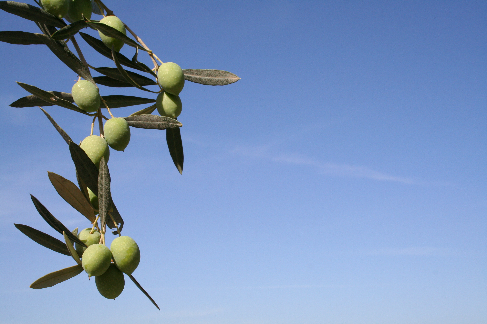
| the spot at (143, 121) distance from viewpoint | 38.9 centimeters |
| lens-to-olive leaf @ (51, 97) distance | 37.0 centimeters |
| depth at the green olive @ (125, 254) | 34.1 centimeters |
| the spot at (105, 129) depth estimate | 36.7 centimeters |
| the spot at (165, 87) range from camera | 39.3 centimeters |
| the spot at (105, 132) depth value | 36.6 centimeters |
